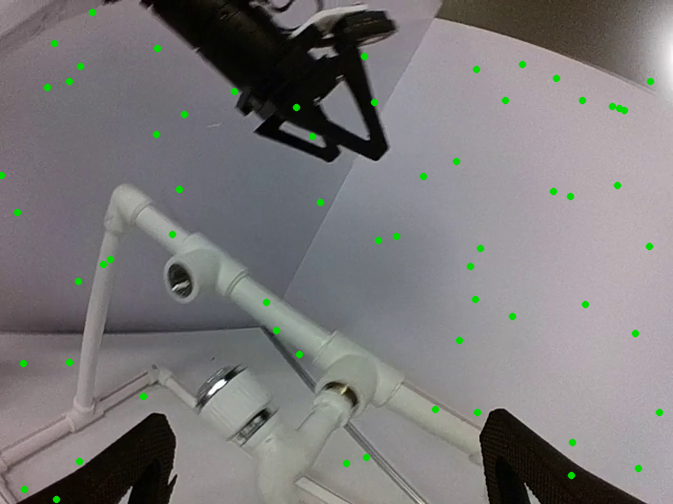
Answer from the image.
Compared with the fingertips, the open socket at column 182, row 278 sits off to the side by 12 centimetres left.
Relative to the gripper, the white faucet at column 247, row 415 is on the left.
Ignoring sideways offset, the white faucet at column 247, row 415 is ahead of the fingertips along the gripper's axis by 5 centimetres.
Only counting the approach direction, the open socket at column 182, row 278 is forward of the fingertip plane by 17 centimetres.
